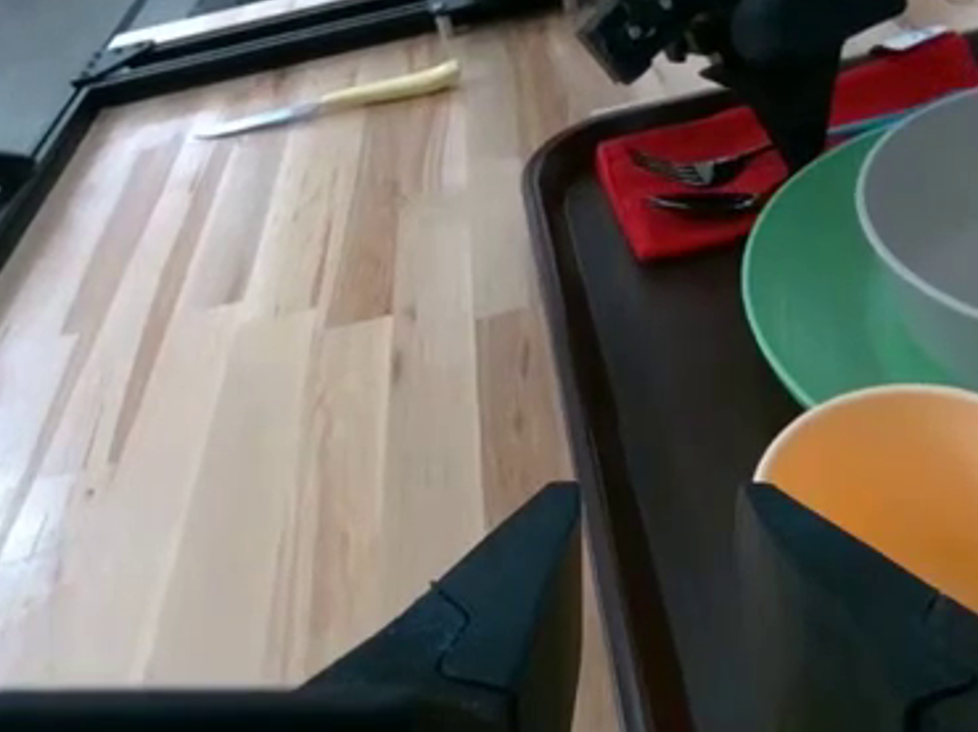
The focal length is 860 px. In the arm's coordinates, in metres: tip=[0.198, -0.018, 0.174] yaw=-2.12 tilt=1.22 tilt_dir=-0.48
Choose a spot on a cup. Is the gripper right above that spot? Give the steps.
Cup: at (952, 482)
Spot straight below the gripper: below the picture
Gap right in the picture ≈ 0.074 m
Gap up in the picture ≈ 0.098 m
Picture right, in the arm's axes = (cos(yaw), sin(yaw)) = (cos(-2.12), sin(-2.12)) = (-0.522, -0.853)
Picture up, in the arm's axes = (-sin(yaw), cos(yaw)) = (0.853, -0.522)
Move = gap right × picture right + gap up × picture up = 0.074 × (-0.522, -0.853) + 0.098 × (0.853, -0.522) = (0.045, -0.114) m
Goal = tip + move = (0.198, -0.018) + (0.045, -0.114) = (0.243, -0.132) m
Distance to move = √(0.045² + (-0.114)²) = 0.123 m
Lined up (within 0.02 m)? 0.123 ≥ 0.02, so no
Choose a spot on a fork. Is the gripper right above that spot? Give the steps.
Fork: at (707, 173)
Spot straight below the gripper: below the picture
Gap right in the picture ≈ 0.028 m
Gap up in the picture ≈ 0.374 m
Picture right, in the arm's axes = (cos(yaw), sin(yaw)) = (cos(-2.12), sin(-2.12)) = (-0.522, -0.853)
Picture up, in the arm's axes = (-sin(yaw), cos(yaw)) = (0.853, -0.522)
Move = gap right × picture right + gap up × picture up = 0.028 × (-0.522, -0.853) + 0.374 × (0.853, -0.522) = (0.304, -0.219) m
Goal = tip + move = (0.198, -0.018) + (0.304, -0.219) = (0.502, -0.237) m
Distance to move = √(0.304² + (-0.219)²) = 0.375 m
Lined up (within 0.02 m)? 0.375 ≥ 0.02, so no
